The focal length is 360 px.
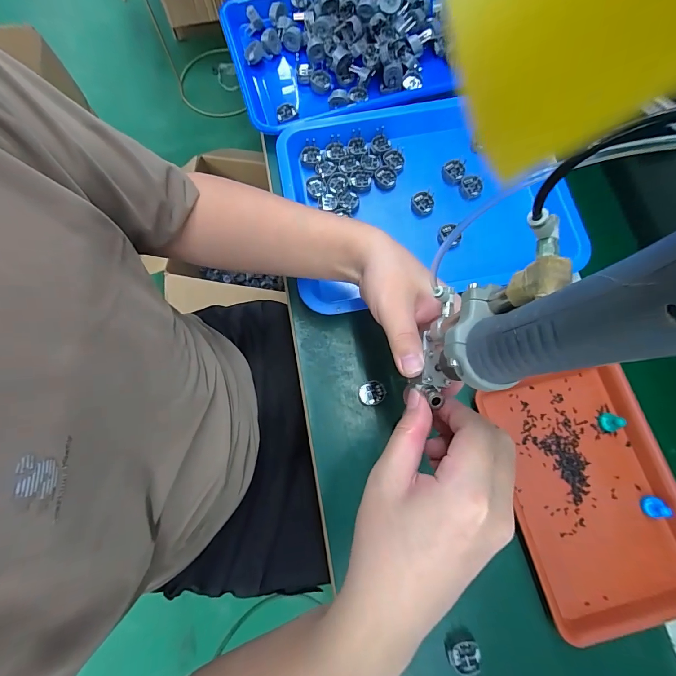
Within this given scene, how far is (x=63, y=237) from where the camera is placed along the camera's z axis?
7.94 inches

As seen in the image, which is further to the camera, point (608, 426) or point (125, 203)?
point (608, 426)

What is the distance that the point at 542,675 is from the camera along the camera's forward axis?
1.043 feet

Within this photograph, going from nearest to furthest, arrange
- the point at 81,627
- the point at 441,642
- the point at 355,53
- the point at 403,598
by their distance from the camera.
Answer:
the point at 403,598, the point at 81,627, the point at 441,642, the point at 355,53

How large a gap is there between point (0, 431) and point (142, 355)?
9.8 cm

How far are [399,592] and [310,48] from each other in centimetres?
61.5

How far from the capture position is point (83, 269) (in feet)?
0.70

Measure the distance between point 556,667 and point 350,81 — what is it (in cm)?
69.7

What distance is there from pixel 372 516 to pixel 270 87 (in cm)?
60.0

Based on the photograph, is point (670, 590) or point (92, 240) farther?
point (670, 590)

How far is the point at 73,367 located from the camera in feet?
0.68

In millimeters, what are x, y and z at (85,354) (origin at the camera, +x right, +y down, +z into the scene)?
(-153, 10, 214)

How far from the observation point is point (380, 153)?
18.29 inches

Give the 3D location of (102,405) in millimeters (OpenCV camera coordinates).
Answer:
(-154, 44, 231)

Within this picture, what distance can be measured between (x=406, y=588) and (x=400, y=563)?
0.01 metres

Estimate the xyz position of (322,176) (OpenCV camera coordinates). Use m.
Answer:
(-0.020, -0.205, 0.456)

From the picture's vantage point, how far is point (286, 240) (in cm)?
33.7

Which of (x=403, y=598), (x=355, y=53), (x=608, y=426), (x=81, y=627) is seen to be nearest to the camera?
(x=403, y=598)

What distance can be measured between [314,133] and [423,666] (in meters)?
0.58

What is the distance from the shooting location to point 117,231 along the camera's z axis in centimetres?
24.6

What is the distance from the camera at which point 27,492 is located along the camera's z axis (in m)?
0.18

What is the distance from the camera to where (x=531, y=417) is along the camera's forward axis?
1.263ft

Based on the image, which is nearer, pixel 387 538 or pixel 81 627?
pixel 387 538
